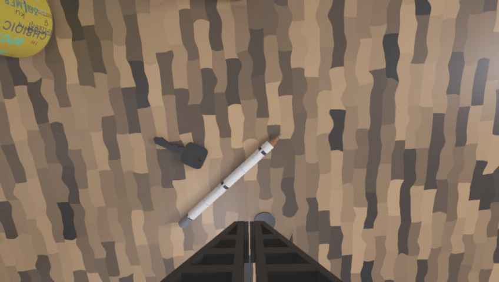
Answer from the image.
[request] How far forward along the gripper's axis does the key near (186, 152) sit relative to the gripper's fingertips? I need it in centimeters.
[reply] ~11.1 centimeters
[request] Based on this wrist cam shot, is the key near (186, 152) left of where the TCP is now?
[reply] Yes
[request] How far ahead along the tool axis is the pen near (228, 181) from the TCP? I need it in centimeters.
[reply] ~10.6 centimeters
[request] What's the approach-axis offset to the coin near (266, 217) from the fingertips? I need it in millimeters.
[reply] ~114 millimeters
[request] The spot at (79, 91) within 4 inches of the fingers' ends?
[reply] No
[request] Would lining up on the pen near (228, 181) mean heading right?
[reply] No
